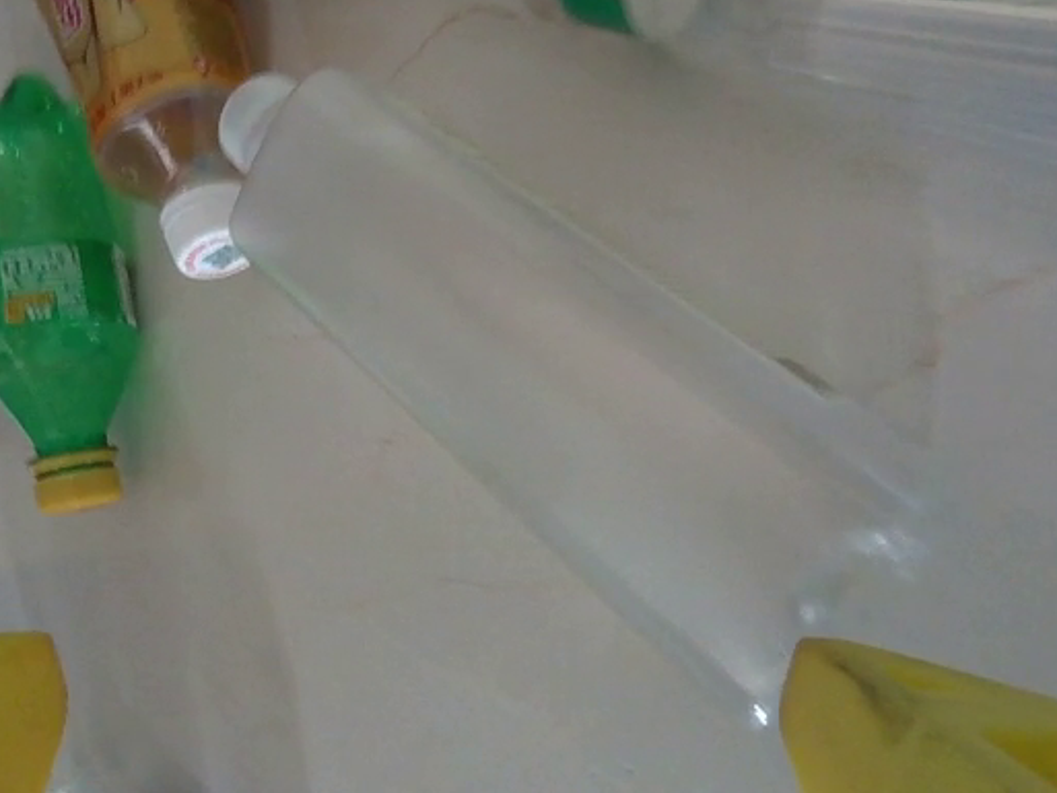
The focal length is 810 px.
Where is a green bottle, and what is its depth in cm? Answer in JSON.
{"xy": [42, 287], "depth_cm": 28.0}
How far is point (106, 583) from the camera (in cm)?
33.4
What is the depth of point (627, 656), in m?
0.207
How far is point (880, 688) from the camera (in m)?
0.077
